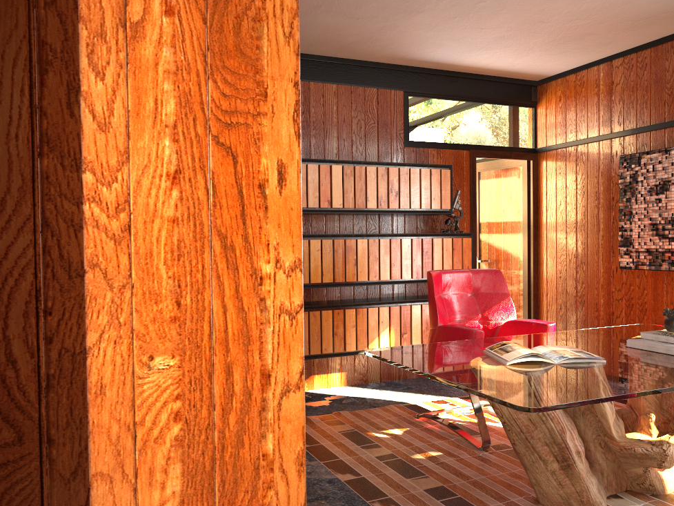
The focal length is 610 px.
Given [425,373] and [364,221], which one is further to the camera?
[364,221]

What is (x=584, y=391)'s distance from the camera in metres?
2.07

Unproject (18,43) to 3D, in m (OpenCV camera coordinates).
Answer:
(-0.44, -0.29, 0.84)

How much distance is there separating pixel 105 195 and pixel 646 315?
4591 mm

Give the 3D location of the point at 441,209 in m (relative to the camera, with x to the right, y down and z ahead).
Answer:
(0.83, -0.34, 4.86)

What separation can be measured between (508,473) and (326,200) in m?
2.24

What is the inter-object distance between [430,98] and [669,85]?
1768 millimetres

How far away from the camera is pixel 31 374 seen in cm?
85

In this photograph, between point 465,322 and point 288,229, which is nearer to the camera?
point 288,229

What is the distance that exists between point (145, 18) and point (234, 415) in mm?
620

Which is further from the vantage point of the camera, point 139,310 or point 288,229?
point 288,229

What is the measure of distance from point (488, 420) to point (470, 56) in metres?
2.75

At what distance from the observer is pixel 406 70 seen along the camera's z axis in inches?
198

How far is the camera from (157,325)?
914mm

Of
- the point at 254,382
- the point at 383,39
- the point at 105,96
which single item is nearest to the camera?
the point at 105,96

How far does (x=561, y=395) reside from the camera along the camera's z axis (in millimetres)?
2015

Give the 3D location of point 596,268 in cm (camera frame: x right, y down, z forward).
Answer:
(212, 13, 501)

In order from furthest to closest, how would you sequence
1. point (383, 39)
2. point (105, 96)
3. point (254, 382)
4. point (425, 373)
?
point (383, 39)
point (425, 373)
point (254, 382)
point (105, 96)

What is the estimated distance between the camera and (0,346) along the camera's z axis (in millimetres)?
831

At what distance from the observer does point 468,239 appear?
16.2ft

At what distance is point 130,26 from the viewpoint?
35.2 inches

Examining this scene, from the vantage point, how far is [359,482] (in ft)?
9.55

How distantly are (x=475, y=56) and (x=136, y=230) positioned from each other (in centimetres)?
441
